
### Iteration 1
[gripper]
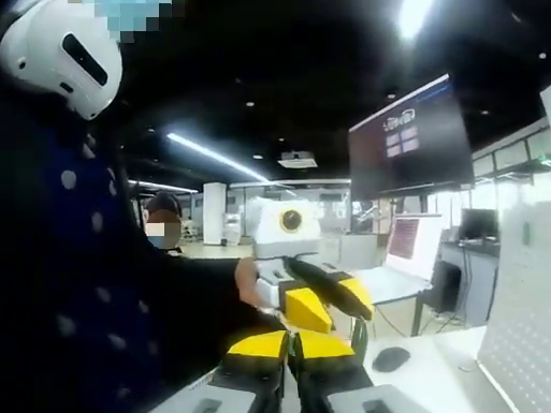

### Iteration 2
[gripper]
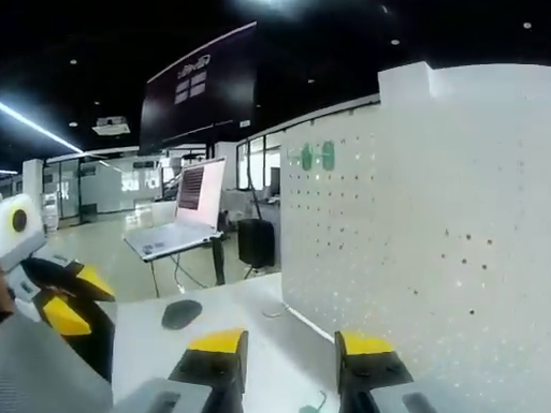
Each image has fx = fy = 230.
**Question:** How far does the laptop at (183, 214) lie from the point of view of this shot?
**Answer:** 2.8 feet

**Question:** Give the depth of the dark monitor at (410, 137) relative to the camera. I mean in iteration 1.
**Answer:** 2.1 feet

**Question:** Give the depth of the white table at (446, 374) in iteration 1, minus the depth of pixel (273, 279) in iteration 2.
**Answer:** -1.1 feet

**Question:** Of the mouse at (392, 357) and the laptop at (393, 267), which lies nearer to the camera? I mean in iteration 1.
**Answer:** the mouse

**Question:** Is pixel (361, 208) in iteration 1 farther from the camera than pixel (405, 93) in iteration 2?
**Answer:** yes

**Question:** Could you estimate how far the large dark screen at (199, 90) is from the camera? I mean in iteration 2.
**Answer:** 2.0 feet

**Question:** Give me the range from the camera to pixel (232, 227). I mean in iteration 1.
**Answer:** 22.2 feet

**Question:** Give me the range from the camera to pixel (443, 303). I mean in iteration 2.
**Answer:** 0.6 feet

